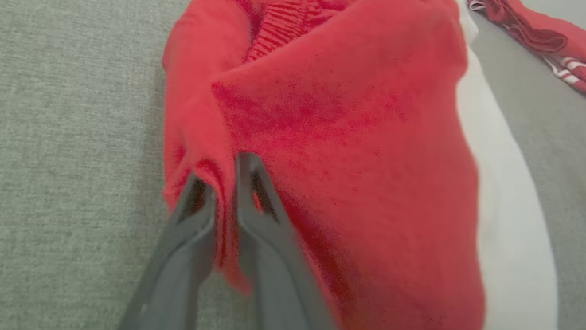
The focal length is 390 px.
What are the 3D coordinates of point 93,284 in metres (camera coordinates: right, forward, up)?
(-0.064, 0.116, -0.039)

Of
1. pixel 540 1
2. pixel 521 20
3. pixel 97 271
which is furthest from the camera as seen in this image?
pixel 540 1

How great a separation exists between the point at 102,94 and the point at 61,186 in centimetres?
4.8

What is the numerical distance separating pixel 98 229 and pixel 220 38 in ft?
0.285

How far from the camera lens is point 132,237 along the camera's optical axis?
0.129m

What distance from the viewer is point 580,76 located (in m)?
0.407

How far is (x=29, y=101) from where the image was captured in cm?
13.7

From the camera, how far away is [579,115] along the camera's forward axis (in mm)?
365

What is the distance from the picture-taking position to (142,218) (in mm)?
135

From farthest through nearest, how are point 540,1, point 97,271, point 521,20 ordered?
point 540,1
point 521,20
point 97,271

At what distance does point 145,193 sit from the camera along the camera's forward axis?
0.140m

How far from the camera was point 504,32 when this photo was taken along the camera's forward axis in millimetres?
463

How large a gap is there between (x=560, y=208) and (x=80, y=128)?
0.273 m

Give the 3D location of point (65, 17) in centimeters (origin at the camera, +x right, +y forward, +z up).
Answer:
(-11.2, 17.1, 7.4)

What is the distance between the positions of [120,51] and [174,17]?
4.8 cm

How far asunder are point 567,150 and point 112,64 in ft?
1.038

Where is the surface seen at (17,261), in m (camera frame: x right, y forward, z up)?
(-0.087, 0.109, -0.031)

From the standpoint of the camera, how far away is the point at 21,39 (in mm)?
152

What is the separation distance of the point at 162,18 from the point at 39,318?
161mm

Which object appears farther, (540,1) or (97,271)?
(540,1)

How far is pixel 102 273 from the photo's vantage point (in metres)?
0.119
